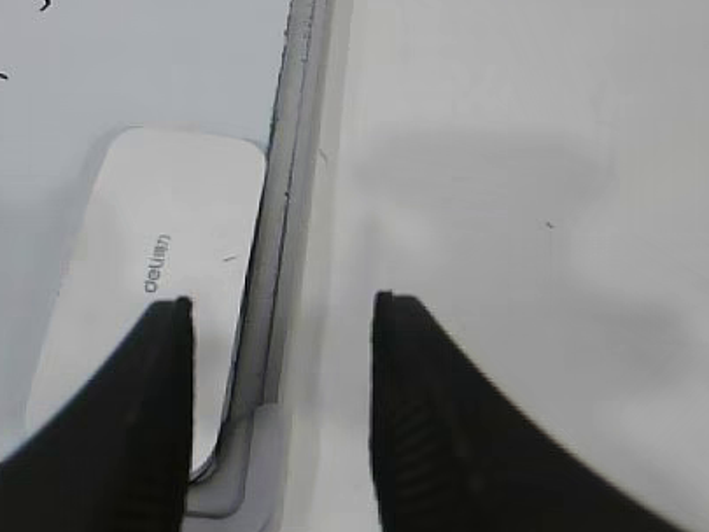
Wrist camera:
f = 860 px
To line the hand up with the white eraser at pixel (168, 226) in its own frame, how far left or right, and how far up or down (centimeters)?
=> Aligning the claw with the white eraser at pixel (168, 226) in the gripper's own frame takes 3.7 cm to the left and 7.2 cm down.
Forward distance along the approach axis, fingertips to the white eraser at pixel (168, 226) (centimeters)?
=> 17.5 cm from the fingertips.
